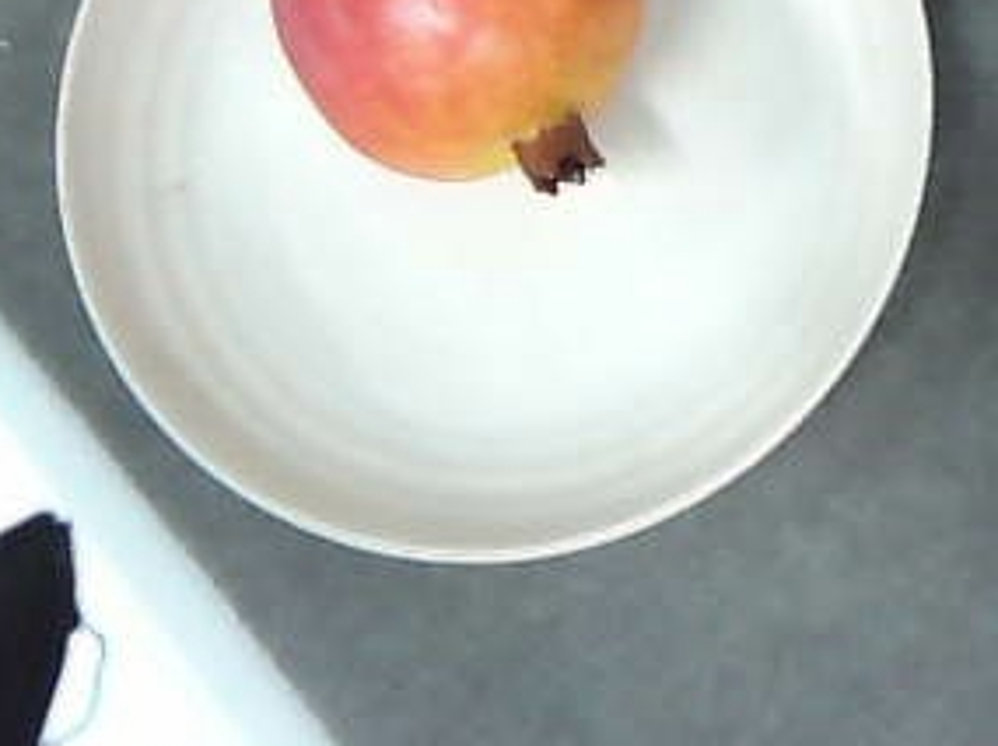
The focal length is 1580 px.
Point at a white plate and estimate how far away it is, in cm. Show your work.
Location: (488, 369)
Edge pixels: (61, 122), (929, 122)
Span in the image = 929 - 61 = 868 px
Actual span ≈ 20.0 cm
Distance from the camera = focal length · actual span / span in the image = 1580 · 20.0 / 868 = 36.4 cm
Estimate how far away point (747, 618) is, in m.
0.35
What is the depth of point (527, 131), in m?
0.33
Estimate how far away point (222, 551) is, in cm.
37.0
